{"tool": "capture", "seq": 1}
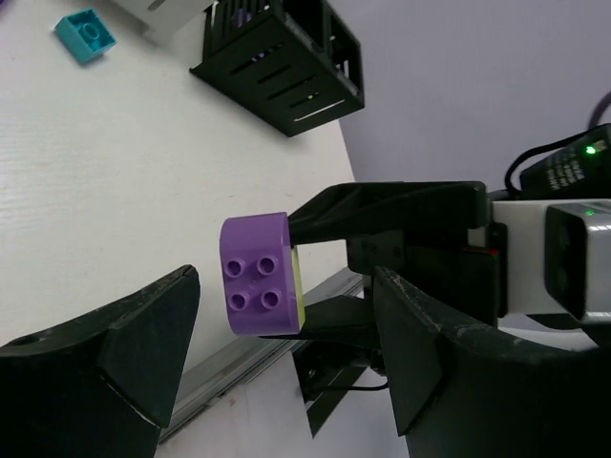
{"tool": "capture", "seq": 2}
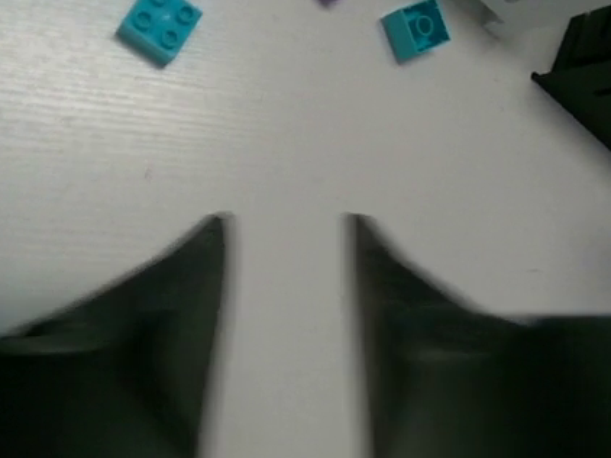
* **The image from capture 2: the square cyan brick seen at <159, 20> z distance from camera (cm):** 29.4
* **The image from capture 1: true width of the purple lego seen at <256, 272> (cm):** 3.4
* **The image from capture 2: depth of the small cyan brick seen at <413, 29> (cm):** 37.3
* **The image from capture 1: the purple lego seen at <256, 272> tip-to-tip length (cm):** 6.0
